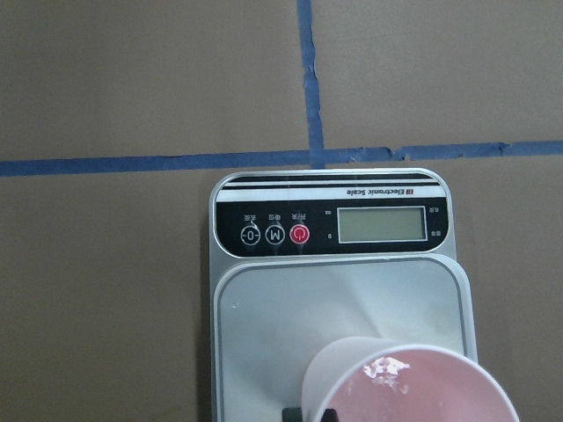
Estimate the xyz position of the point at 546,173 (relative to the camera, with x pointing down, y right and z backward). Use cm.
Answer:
(-2.8, 18.3, -28.2)

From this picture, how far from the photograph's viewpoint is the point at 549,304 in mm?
271

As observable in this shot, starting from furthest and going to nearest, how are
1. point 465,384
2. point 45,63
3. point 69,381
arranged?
1. point 45,63
2. point 69,381
3. point 465,384

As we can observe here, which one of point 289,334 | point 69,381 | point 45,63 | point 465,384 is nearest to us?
point 465,384

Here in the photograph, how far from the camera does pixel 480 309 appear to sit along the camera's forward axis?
0.268 m

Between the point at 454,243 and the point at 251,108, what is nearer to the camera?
the point at 454,243

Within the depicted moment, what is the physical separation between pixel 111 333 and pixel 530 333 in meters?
0.268

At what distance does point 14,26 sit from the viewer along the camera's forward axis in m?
0.269

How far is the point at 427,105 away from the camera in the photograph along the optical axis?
0.281 metres

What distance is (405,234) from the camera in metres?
0.250

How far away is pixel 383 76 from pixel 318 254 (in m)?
0.134

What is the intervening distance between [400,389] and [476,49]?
234 millimetres

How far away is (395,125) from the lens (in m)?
0.278

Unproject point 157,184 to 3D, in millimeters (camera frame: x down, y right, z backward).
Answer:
(-19, -80, -263)

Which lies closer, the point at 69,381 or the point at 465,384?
the point at 465,384

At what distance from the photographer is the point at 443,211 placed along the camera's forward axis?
252mm

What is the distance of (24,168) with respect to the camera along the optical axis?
0.259 m

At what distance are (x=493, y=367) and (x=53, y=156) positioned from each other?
0.314 m

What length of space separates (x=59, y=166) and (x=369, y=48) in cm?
22.0

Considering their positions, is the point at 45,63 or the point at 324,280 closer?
the point at 324,280

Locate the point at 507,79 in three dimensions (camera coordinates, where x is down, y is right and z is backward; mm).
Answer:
(-94, 159, -287)

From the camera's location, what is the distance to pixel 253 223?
0.244 m
